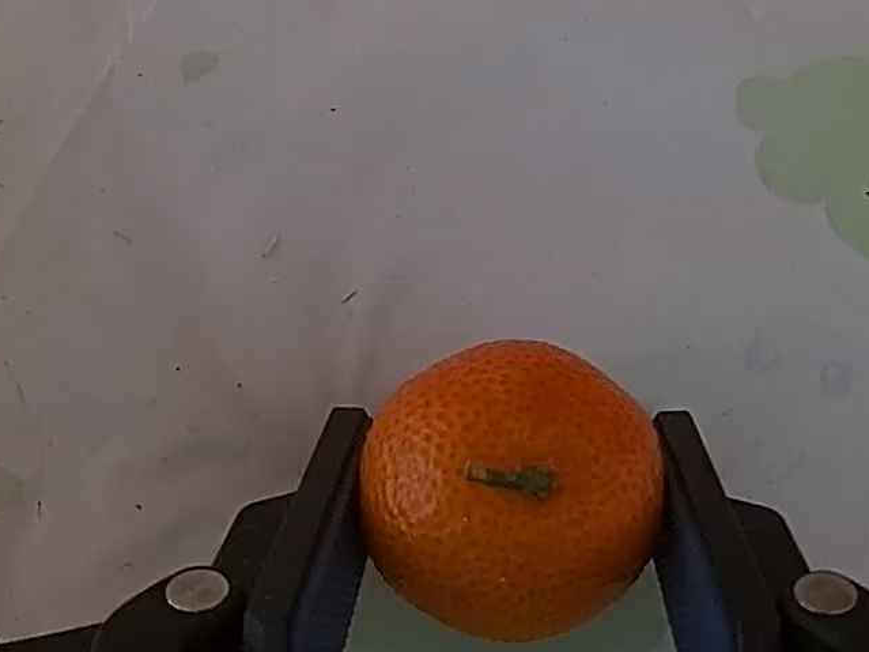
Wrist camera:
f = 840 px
- Looking at this photo, what's the depth of the tangerine at (507, 466)? (in inches)
- Around 3.7 inches.
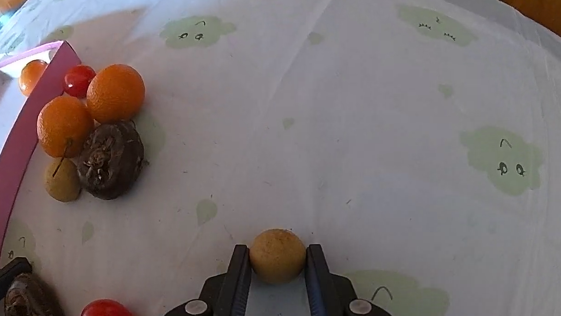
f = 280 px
- Looking at this photo, what's the depth of the red tomato at (103, 310)? (in inches)
- Around 3.9 inches.
